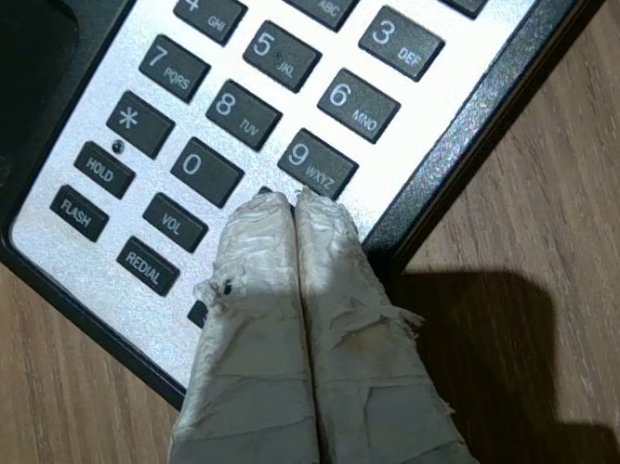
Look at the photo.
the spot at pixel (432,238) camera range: 161mm
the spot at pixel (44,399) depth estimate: 166mm
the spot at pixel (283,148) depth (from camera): 127mm
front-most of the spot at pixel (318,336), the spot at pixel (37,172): The spot at pixel (318,336)
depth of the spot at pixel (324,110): 126mm
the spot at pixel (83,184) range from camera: 135mm
